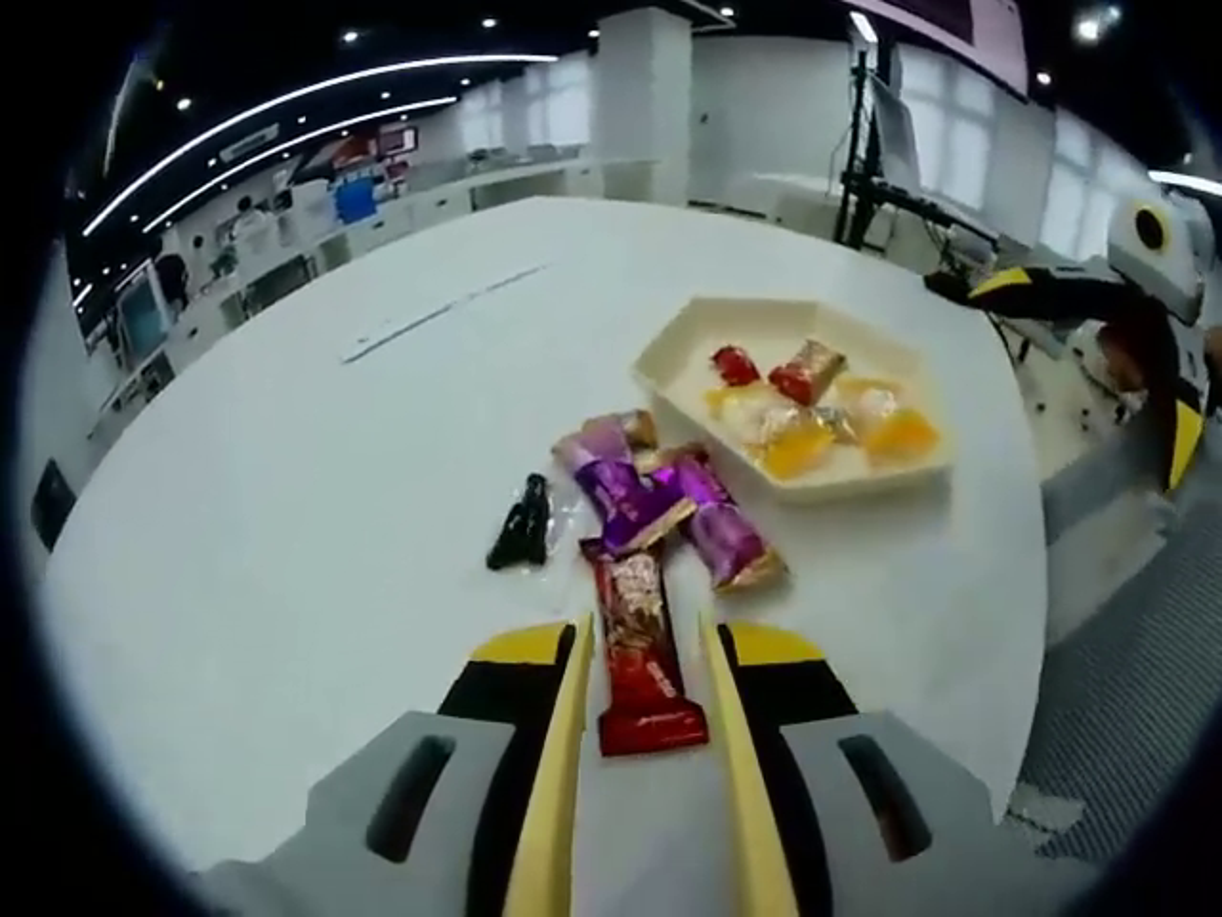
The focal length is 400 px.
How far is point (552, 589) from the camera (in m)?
0.165
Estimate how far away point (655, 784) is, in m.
0.106
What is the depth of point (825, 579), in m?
0.165
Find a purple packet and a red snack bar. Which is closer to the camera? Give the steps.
Purple packet: at (722, 535), depth ≈ 16.5 cm
Red snack bar: at (652, 717), depth ≈ 11.7 cm
Comparison: 11.7 < 16.5
Closer: red snack bar
